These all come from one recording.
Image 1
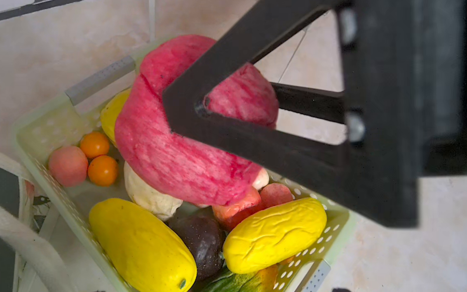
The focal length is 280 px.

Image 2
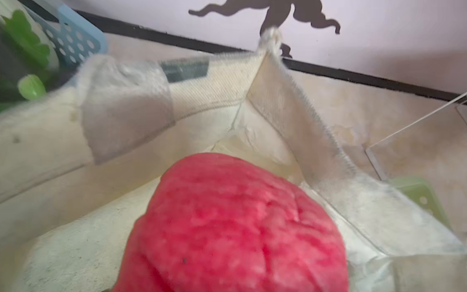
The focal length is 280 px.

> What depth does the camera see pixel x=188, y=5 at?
0.409 m.
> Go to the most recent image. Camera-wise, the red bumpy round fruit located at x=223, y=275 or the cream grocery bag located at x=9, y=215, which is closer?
The red bumpy round fruit.
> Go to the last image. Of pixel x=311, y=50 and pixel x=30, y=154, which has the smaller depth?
Pixel x=30, y=154.
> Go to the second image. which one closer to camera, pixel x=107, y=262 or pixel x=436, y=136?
Pixel x=107, y=262.
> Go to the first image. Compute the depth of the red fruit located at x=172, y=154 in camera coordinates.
0.108 m.
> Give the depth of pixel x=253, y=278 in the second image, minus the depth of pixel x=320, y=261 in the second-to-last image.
-0.196 m.
